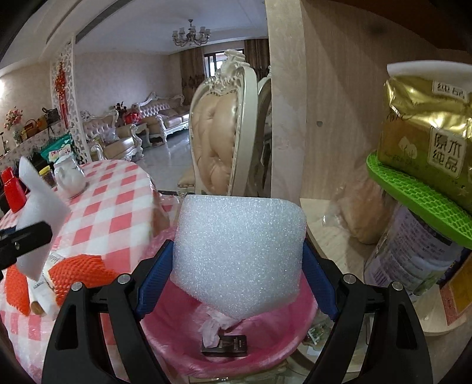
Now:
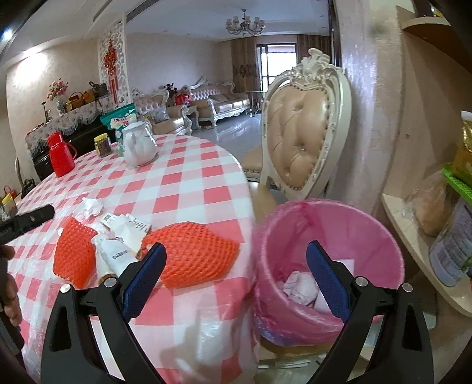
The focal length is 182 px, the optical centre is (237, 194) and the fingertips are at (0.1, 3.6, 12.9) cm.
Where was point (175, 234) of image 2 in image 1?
[65, 269]
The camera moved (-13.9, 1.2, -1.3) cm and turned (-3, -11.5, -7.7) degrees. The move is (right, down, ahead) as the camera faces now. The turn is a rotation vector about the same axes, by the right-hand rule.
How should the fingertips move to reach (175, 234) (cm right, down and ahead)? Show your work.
In image 1: (65, 269)
Lens distortion: too large to triangulate
Depth by eye ≈ 20.7 cm
Right of the camera ≈ -7.6 cm
Down from the camera ≈ 4.8 cm
From the fingertips = (right, down, depth) − fingertips = (-7.6, 4.8, 20.7) − (0.1, 3.6, 12.9) = (-7.7, 1.2, 7.8) cm
Is that point where the fingertips would close? no
